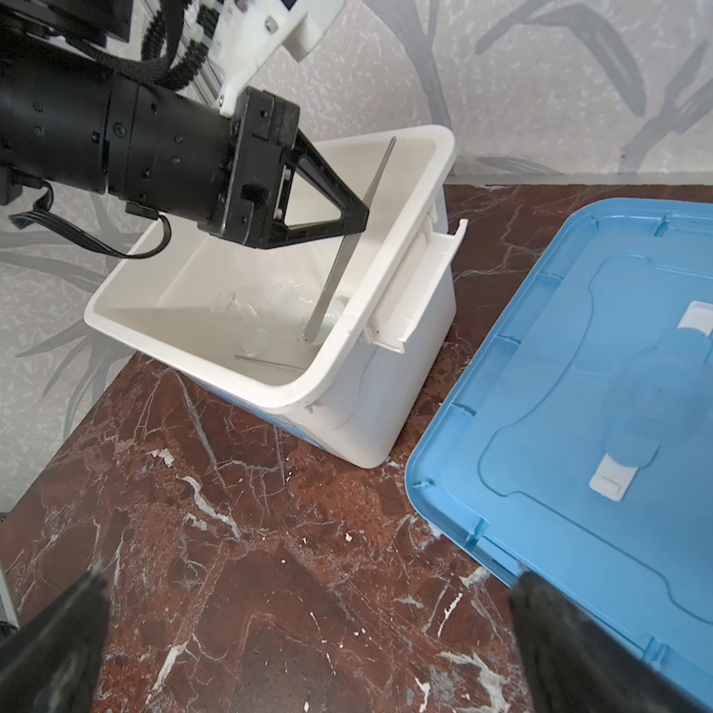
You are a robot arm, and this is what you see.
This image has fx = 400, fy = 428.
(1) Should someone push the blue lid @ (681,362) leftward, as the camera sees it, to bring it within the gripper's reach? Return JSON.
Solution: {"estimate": "yes"}
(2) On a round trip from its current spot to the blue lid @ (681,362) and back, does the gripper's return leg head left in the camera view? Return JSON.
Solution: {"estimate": "yes"}
